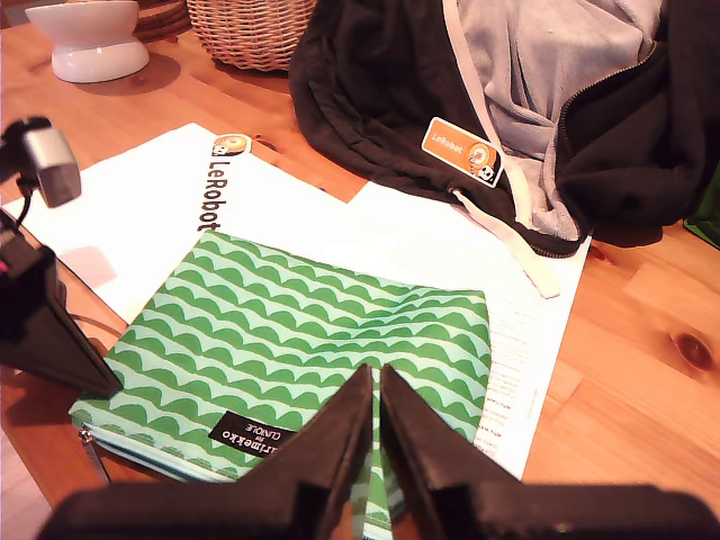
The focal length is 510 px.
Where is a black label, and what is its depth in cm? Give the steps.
Pixel: (249, 435)
Endpoints: (245, 452), (255, 421)
Size in the image = sqrt((255 - 245)^2 + (452 - 421)^2) = 33 px
Physical size ≈ 1.7 cm
Distance from the camera = focal length * physical size / size in the image = 510 * 1.7 / 33 = 26.3 cm
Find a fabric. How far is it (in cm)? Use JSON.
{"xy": [253, 332], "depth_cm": 32.2}
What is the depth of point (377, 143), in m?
0.525
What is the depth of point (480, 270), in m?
0.405
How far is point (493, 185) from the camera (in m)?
0.481
